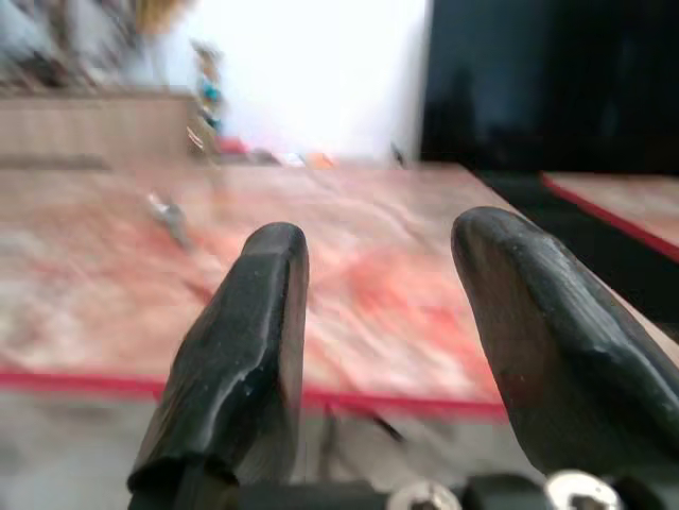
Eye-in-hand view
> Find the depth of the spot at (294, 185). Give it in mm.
Maybe 844mm.
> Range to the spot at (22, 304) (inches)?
The camera is 14.4in from the spot at (22, 304).
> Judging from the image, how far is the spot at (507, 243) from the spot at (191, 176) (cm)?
About 89.2cm, straight-line.
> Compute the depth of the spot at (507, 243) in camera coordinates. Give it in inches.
Around 3.0in.
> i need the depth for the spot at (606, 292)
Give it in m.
0.064m from the camera.
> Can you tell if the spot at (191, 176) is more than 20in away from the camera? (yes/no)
Yes
